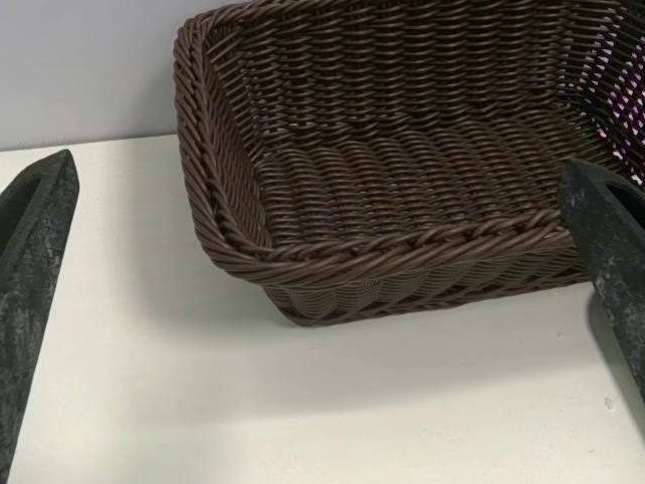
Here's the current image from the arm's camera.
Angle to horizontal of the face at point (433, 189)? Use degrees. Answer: 1
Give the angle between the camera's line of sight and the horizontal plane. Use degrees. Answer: 50
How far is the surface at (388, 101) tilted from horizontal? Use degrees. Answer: 80
